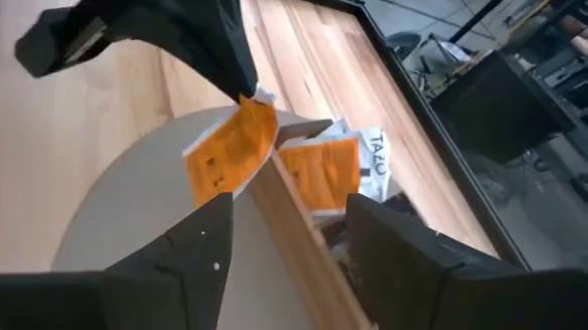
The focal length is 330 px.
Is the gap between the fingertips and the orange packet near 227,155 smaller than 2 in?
no
